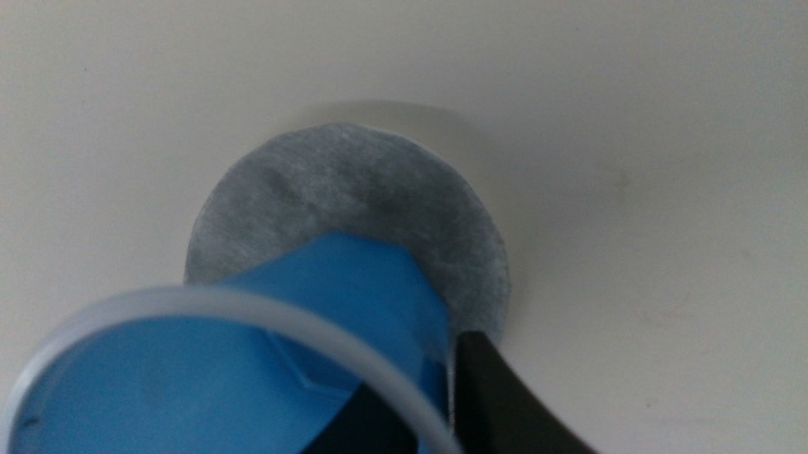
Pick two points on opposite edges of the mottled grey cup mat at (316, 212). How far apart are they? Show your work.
True size ~ 8.5 cm
Opposite edges: (212, 192), (503, 248)
Size in the image = sqrt((503 - 212)**2 + (248 - 192)**2) = 296 px
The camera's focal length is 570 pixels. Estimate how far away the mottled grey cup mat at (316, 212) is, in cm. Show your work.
Distance from the camera = focal length * true size / size in the image = 570 * 8.5 / 296 = 16.4 cm
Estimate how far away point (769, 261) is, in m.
0.15
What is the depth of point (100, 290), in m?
0.17
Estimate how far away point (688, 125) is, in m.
0.15
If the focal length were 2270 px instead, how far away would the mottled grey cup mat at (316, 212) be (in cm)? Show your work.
Distance from the camera = focal length * true size / size in the image = 2270 * 8.5 / 296 = 65.2 cm
